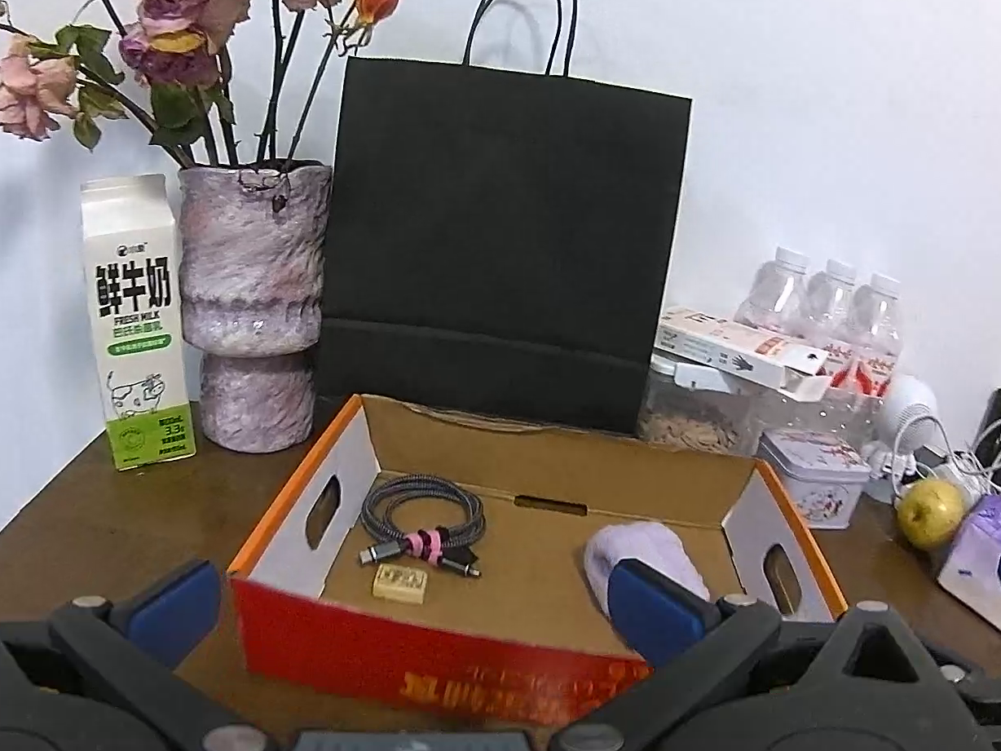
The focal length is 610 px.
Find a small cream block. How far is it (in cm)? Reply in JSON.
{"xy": [402, 585], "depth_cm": 36.3}
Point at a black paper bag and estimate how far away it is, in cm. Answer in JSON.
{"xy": [500, 236], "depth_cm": 41.8}
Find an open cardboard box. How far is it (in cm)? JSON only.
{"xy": [387, 639], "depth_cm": 26.1}
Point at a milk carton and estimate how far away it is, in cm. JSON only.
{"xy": [137, 328], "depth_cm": 42.8}
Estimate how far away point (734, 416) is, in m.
0.462
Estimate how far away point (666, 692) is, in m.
0.067
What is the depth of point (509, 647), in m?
0.249
